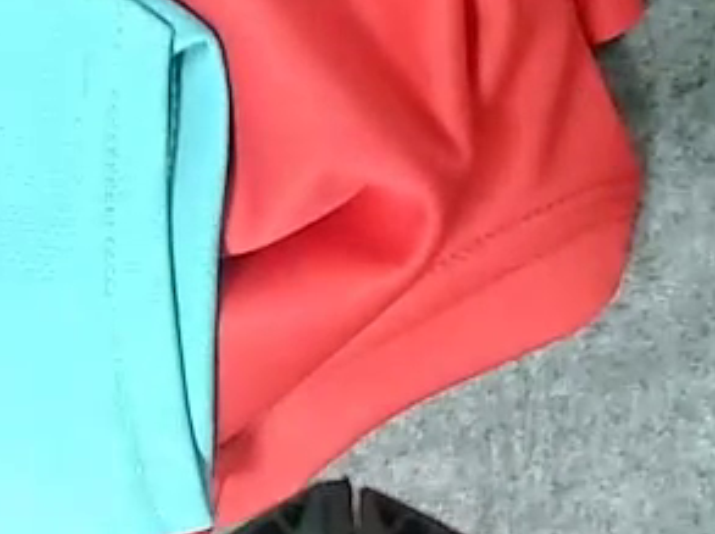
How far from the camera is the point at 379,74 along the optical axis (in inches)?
7.22

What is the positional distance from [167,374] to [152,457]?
0.021 meters

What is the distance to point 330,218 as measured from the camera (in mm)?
189

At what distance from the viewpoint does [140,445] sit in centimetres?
20.5

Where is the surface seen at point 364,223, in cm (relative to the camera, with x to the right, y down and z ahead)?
(0.1, -0.7, 18.7)

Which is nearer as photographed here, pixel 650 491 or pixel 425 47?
pixel 425 47

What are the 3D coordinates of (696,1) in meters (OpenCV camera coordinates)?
(0.069, -0.054, 0.225)

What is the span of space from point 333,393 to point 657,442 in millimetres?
72

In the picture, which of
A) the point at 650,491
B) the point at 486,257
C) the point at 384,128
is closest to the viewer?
the point at 384,128

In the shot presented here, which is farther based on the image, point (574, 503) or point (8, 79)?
point (574, 503)

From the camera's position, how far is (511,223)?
19.9 centimetres

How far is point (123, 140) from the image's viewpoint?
7.37 inches

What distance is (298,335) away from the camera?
0.192 meters

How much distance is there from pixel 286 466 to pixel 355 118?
0.089m

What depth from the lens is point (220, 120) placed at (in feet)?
0.605

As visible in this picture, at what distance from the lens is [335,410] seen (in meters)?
0.223

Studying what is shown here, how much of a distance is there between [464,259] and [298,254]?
0.100 feet
